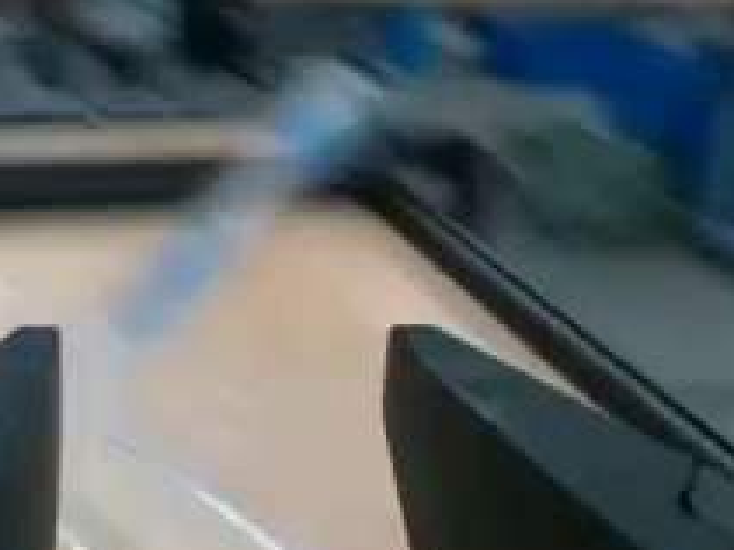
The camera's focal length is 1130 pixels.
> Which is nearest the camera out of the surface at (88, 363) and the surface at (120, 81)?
the surface at (88, 363)
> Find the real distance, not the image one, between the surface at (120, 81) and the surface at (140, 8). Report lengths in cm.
roughly 16cm
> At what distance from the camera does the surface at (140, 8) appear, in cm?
roughly 224cm
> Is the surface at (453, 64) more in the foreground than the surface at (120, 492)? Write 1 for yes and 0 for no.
0
